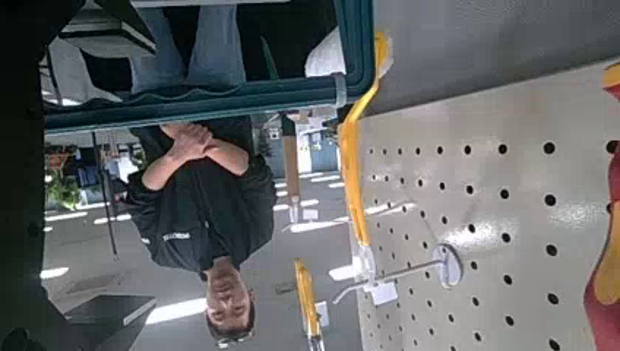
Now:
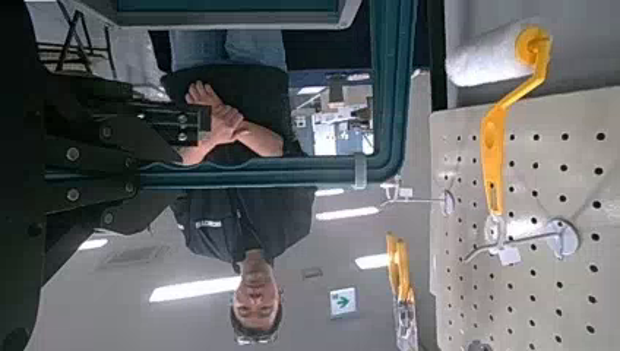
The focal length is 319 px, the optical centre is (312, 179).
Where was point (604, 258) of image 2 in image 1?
[483, 290]
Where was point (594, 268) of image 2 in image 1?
[476, 301]
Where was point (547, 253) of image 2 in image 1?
[438, 282]
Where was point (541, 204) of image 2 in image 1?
[429, 226]
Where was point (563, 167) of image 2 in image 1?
[442, 185]
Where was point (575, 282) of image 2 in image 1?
[462, 317]
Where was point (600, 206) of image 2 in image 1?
[474, 231]
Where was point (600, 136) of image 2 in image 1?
[467, 150]
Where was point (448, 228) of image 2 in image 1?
hidden
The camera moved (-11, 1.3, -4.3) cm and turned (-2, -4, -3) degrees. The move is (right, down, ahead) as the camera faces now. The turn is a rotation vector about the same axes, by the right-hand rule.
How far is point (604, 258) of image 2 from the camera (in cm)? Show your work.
In image 1: (483, 290)
Lens distortion: small
With the camera's turn undone = (483, 290) rotated by (2, 4, 3) degrees = (504, 291)
Disparity in x = 504 - 604 = -100 px
Pixels from centre = 504 - 312 = 192 px
Depth = (focal length × move right - pixels from centre × move ahead) / disparity = (319 × (-11) - 192 × (-4.3)) / (-100) = (-3509 - (-825.6)) / (-100) = -2683.4 / (-100) = 26.8 cm
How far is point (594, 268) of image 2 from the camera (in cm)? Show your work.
In image 1: (476, 301)
Lens distortion: small
With the camera's turn undone = (476, 301) rotated by (2, 4, 3) degrees = (496, 302)
Disparity in x = 496 - 594 = -98 px
Pixels from centre = 496 - 312 = 184 px
Depth = (focal length × move right - pixels from centre × move ahead) / disparity = (319 × (-11) - 184 × (-4.3)) / (-98) = (-3509 - (-791.2)) / (-98) = -2717.8 / (-98) = 27.7 cm
